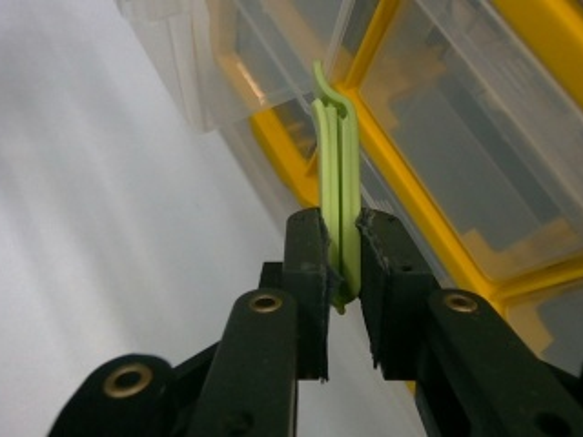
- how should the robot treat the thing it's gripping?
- keep a gentle but steady grip so the thin piece doesn't bend or slip out.
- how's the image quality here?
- a bit soft and grainy
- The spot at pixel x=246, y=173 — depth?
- 30.8 cm
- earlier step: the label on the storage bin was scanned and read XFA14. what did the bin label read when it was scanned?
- the bin label read XFA14.
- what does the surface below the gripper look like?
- it's a plain, smooth, whitish surface.
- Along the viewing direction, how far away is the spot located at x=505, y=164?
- 14.2 cm
